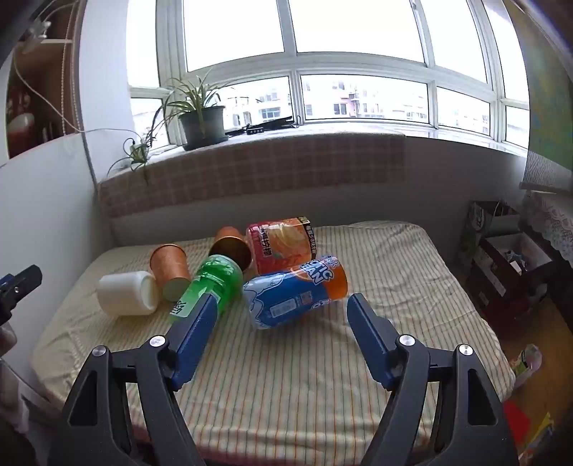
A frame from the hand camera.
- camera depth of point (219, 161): 504 millimeters
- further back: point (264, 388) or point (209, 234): point (209, 234)
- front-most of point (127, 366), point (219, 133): point (127, 366)
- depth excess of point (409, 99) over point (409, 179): 503 millimeters
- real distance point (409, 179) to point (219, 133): 557 millimeters
